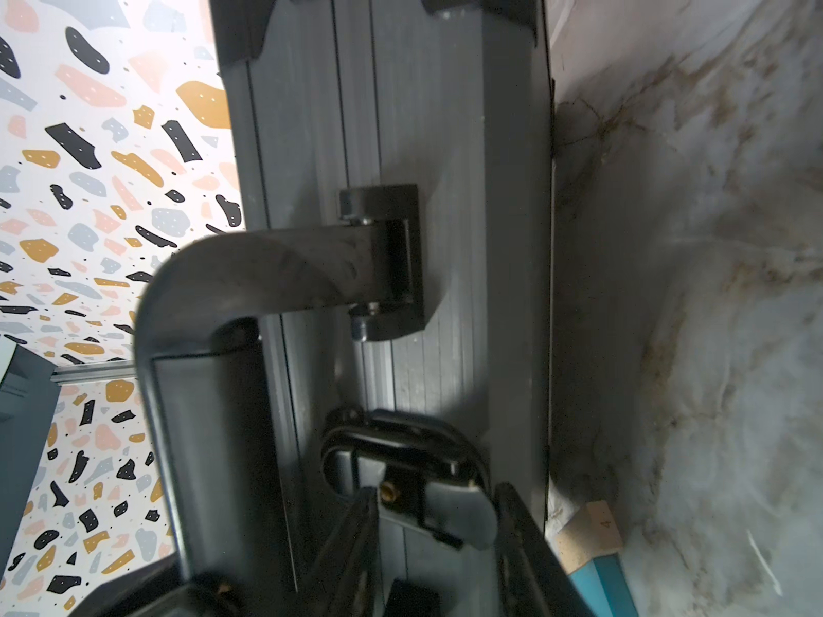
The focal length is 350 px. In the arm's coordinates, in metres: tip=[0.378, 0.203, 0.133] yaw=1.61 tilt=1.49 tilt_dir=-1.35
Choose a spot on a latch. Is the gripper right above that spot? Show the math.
Latch: at (429, 480)
Spot straight below the gripper: (437, 503)
Offset right in the image ≈ -0.005 m
Offset up in the image ≈ 0.005 m
Image right, in the arm's axes = (cos(yaw), sin(yaw)) = (cos(1.61), sin(1.61)) = (-0.039, 0.999)
Image up, in the arm's axes = (-sin(yaw), cos(yaw)) = (-0.999, -0.039)
Move = offset right * image right + offset up * image up = -0.005 * (-0.039, 0.999) + 0.005 * (-0.999, -0.039) = (-0.005, -0.005) m
Target = tip + move = (0.378, 0.203) + (-0.005, -0.005) = (0.373, 0.198) m
Distance to move = sqrt((-0.005)^2 + (-0.005)^2) = 0.007 m
Lined up (within 0.02 m)? 0.007 < 0.02, so yes
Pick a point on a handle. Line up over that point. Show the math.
Handle: at (217, 298)
Spot straight below the gripper: (437, 503)
Offset right in the image ≈ -0.020 m
Offset up in the image ≈ 0.054 m
Image right, in the arm's axes = (cos(yaw), sin(yaw)) = (cos(1.61), sin(1.61)) = (-0.039, 0.999)
Image up, in the arm's axes = (-sin(yaw), cos(yaw)) = (-0.999, -0.039)
Move = offset right * image right + offset up * image up = -0.020 * (-0.039, 0.999) + 0.054 * (-0.999, -0.039) = (-0.053, -0.022) m
Target = tip + move = (0.378, 0.203) + (-0.053, -0.022) = (0.325, 0.181) m
Distance to move = sqrt((-0.053)^2 + (-0.022)^2) = 0.057 m
Lined up already (within 0.02 m)? 0.057 >= 0.02, so no
